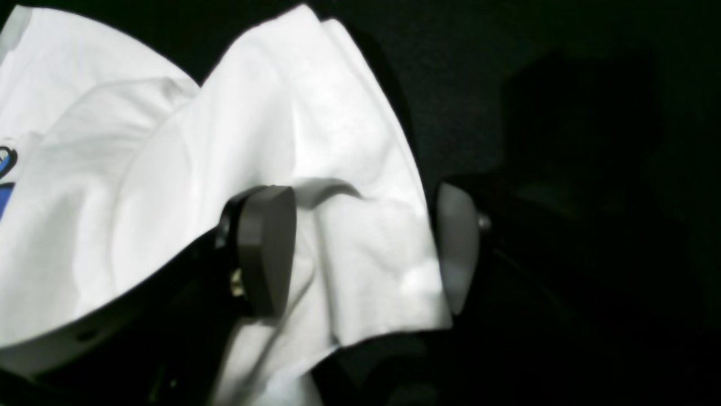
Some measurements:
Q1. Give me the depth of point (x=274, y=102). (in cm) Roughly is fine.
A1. 11

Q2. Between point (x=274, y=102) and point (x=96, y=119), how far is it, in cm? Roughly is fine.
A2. 10

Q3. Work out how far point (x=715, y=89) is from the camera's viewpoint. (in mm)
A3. 91

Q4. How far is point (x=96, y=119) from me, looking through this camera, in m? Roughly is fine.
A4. 0.14

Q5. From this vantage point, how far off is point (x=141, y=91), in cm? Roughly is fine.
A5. 14

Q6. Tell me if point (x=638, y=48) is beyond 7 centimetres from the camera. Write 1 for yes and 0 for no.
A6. 1

